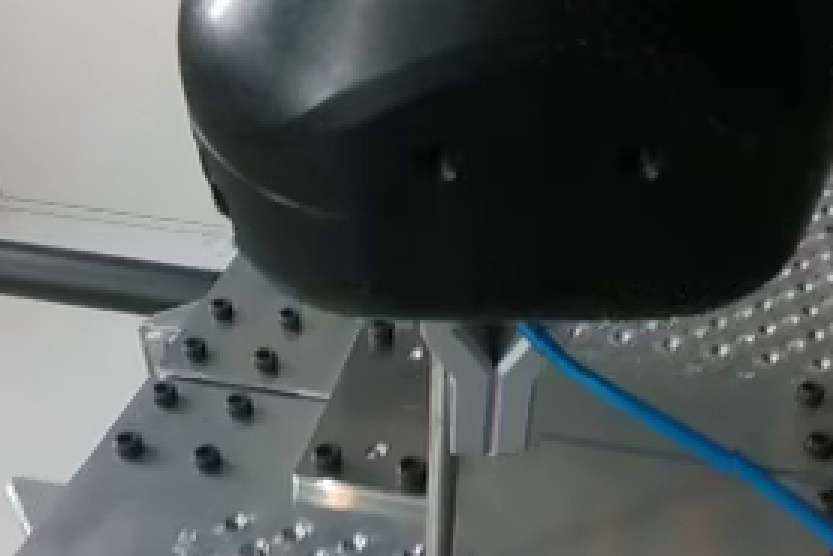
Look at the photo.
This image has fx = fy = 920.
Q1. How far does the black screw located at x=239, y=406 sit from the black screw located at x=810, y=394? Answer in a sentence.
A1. They're about 219mm apart.

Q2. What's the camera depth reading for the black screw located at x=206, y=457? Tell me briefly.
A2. 325mm.

